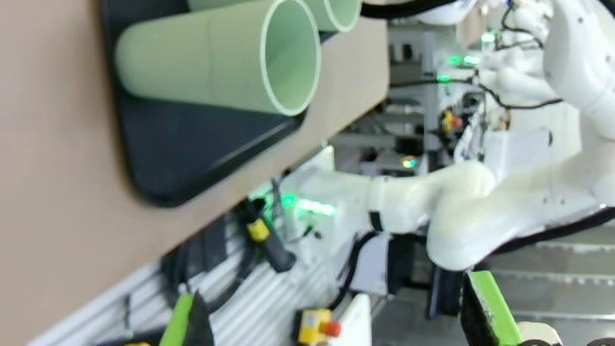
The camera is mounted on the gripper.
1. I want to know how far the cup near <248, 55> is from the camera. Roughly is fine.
Estimated at 31 cm.
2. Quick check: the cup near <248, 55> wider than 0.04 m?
yes
